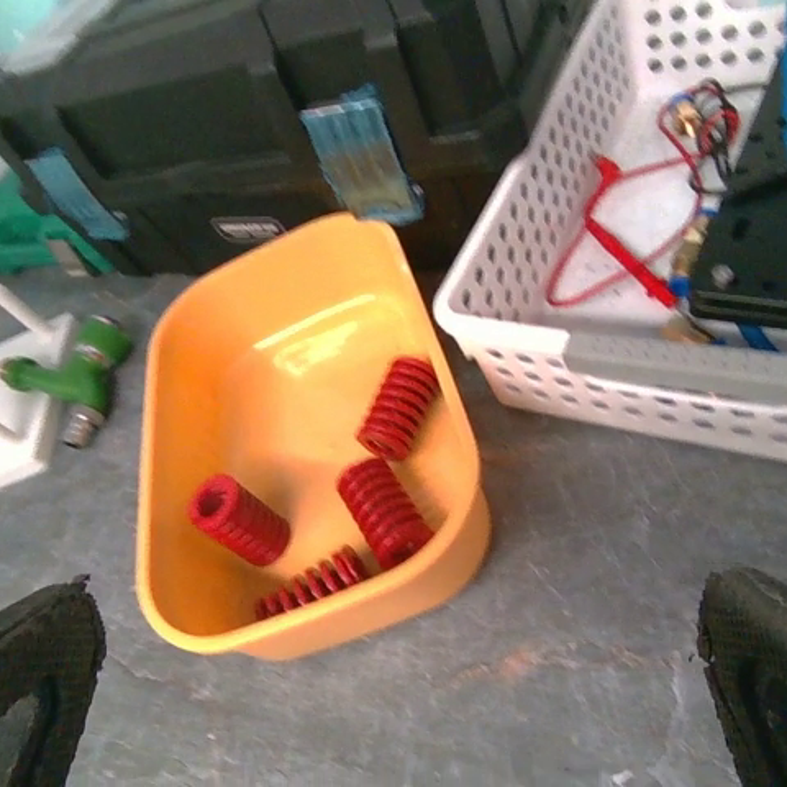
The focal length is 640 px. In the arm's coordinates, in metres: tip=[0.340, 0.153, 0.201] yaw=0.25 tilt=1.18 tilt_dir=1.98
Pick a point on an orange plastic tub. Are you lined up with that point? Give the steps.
Orange plastic tub: pixel (184, 327)
Going straight down, the gripper lands at: (569, 784)
Offset right in the picture ≈ -0.189 m
Offset up in the picture ≈ 0.250 m
Picture right, in the arm's axes = (cos(yaw), sin(yaw)) = (cos(0.25), sin(0.25)) = (0.969, 0.247)
Picture up, in the arm's axes = (-sin(yaw), cos(yaw)) = (-0.247, 0.969)
Move = offset right × picture right + offset up × picture up = -0.189 × (0.969, 0.247) + 0.250 × (-0.247, 0.969) = (-0.245, 0.196) m
Goal = tip + move = (0.340, 0.153) + (-0.245, 0.196) = (0.095, 0.349) m
Distance to move = √((-0.245)² + 0.196²) = 0.314 m
Lined up (within 0.02 m)? 0.314 ≥ 0.02, so no
